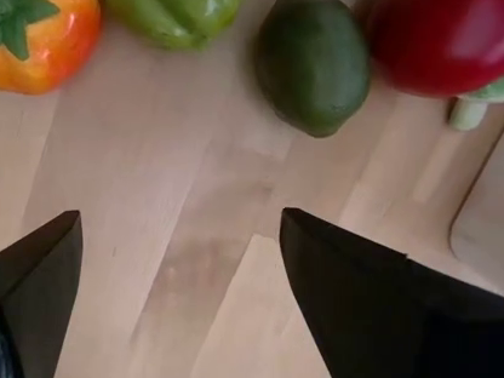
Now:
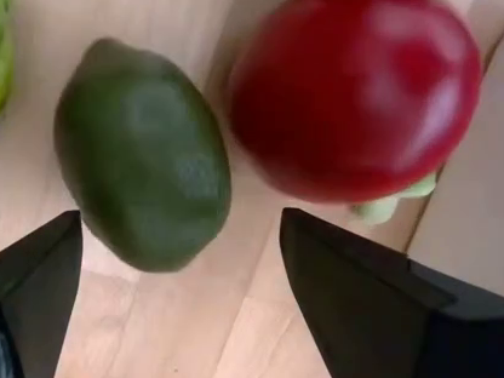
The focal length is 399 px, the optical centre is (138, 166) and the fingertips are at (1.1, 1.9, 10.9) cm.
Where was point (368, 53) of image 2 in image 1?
out of view
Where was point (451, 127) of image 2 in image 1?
out of view
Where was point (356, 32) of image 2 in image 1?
out of view
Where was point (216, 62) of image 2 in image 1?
[358, 5]
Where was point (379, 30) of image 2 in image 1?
out of view
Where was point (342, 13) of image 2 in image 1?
out of view
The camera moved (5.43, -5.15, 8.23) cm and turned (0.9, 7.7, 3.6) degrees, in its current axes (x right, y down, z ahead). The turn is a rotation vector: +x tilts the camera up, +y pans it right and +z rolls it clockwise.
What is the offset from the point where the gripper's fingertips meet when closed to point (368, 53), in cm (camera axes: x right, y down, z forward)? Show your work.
In image 1: out of view, so can't triangulate
Estimated depth ≈ 10.5 cm
Right of the camera = (x − centre x) × depth / focal length = (368 − 138) × 10.5 / 399 = 6.1 cm
Down from the camera = (y − centre y) × depth / focal length = (53 − 166) × 10.5 / 399 = -3.0 cm
Offset = (right, down, depth) − fingertips = (6.1, -3.0, 10.5) − (1.1, 1.9, 10.9) = (5.0, -4.9, -0.4) cm
Would the fingertips close on that exact spot? no
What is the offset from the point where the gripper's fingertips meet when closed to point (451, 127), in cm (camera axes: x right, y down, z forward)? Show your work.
In image 1: out of view, so can't triangulate
Estimated depth ≈ 10.7 cm
Right of the camera = (x − centre x) × depth / focal length = (451 − 138) × 10.7 / 399 = 8.4 cm
Down from the camera = (y − centre y) × depth / focal length = (127 − 166) × 10.7 / 399 = -1.0 cm
Offset = (right, down, depth) − fingertips = (8.4, -1.0, 10.7) − (1.1, 1.9, 10.9) = (7.3, -2.9, -0.2) cm
Would the fingertips close on that exact spot? no
